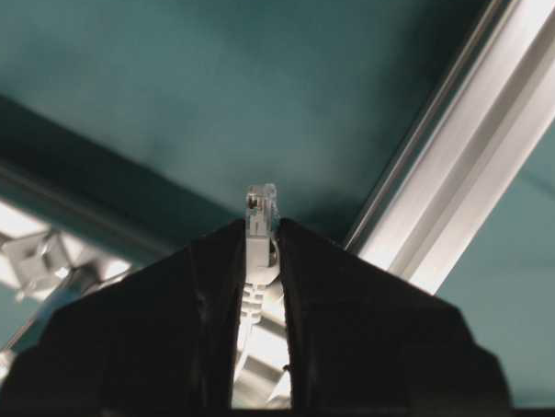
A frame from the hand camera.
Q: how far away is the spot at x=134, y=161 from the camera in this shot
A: 22.8 centimeters
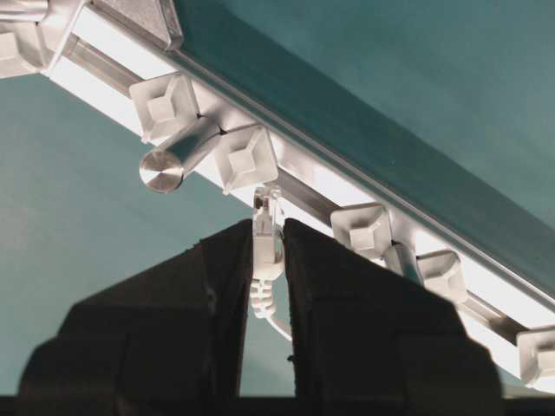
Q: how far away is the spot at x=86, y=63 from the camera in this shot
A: 20.2 centimeters
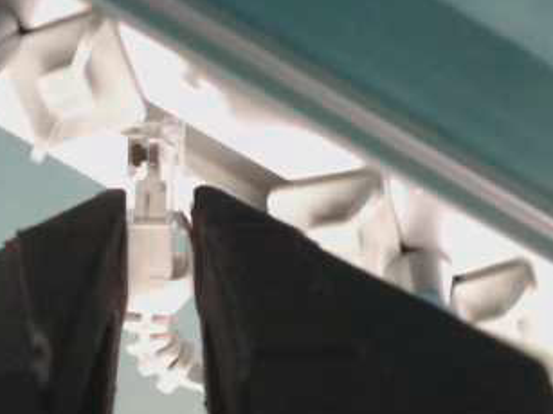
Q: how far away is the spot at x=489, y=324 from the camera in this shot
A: 20.7 centimeters
